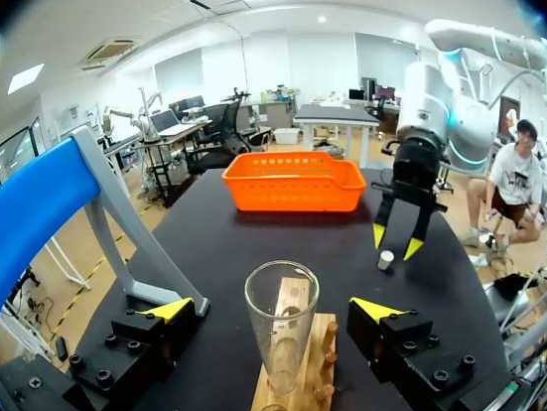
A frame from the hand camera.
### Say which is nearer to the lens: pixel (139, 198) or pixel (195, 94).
pixel (139, 198)

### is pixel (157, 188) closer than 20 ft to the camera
yes

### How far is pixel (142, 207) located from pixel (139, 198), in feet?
1.2

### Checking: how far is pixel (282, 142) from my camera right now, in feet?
11.8

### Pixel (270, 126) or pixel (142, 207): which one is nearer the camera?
pixel (142, 207)

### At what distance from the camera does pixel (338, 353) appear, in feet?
0.6

